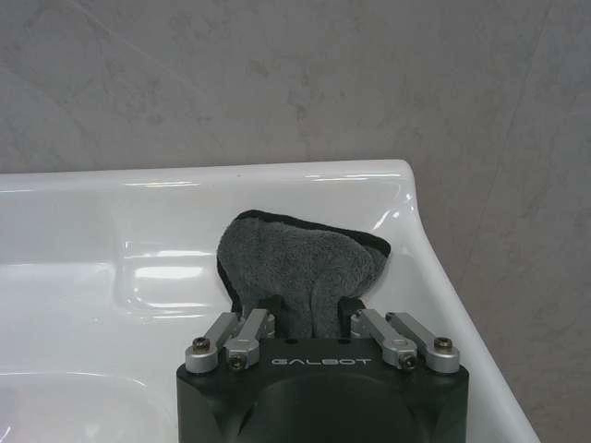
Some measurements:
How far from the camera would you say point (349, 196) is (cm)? That's 25.7 cm.
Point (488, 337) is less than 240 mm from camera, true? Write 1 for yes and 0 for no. 0
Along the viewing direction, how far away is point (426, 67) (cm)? Its depth is about 24.2 cm.
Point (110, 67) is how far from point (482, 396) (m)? Close to 0.277 m.
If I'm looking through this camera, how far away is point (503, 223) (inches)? I'd estimate 12.5 in.
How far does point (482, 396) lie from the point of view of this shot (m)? Approximately 0.152 m.
